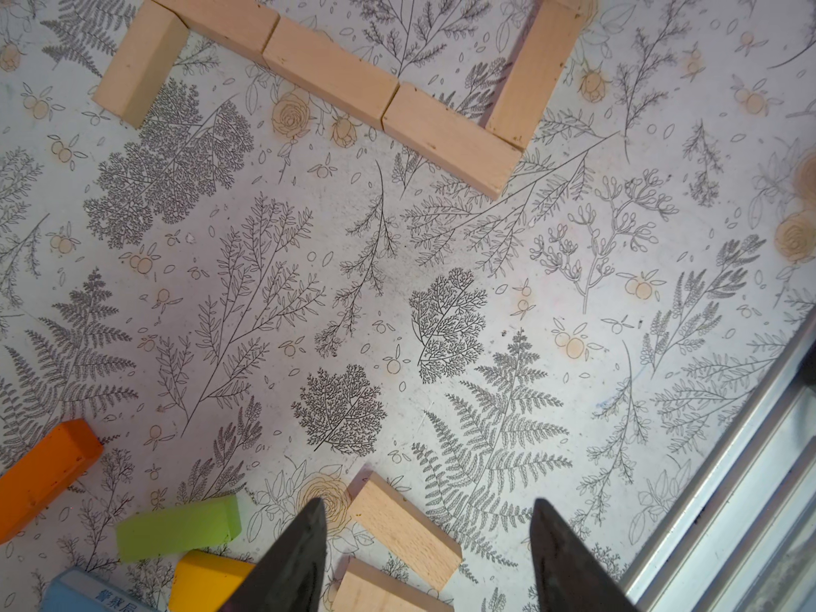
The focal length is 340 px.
Q1. Along the approach axis, how far is the skewed tan block seen at (153,43) ahead of the jaws? Reply in plain English.
A1. 21.5 cm or so.

Q2. Along the approach axis, how far is the green block seen at (203,524) ahead of the jaws? Reply in plain English.
A2. 7.8 cm or so.

Q3. You're looking through the wrist camera. How would you move to aim straight at the skewed tan block seen at (153,43)? Reply in plain English.
A3. Shift it 18.2 cm to the left and 13.8 cm up.

Q4. For alignment with the green block seen at (203,524), would you move the gripper left or right? Reply in plain English.
A4. Left, as far as I can tell.

